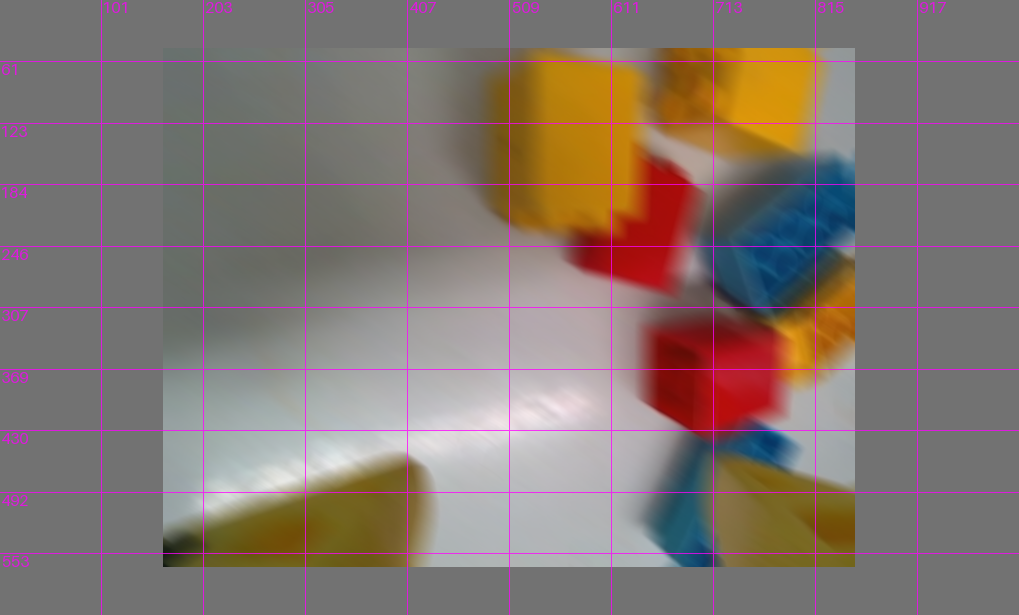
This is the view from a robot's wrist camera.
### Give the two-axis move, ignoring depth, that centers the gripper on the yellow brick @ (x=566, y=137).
0.0 centimetres to the right / 5.7 centimetres up

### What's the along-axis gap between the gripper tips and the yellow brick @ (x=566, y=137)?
5.7 centimetres

